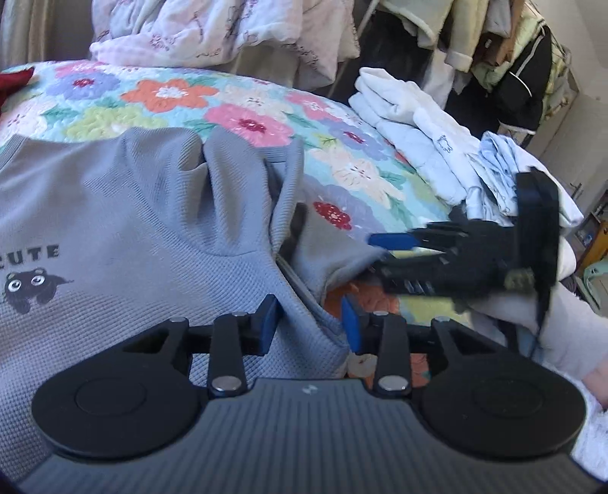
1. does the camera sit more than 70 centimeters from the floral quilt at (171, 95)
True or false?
False
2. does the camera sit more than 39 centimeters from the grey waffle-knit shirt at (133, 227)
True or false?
False
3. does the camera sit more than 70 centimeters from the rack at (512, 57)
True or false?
True
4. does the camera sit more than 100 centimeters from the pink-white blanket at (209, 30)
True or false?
False
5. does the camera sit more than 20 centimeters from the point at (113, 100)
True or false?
True
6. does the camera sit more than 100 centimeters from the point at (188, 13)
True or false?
False
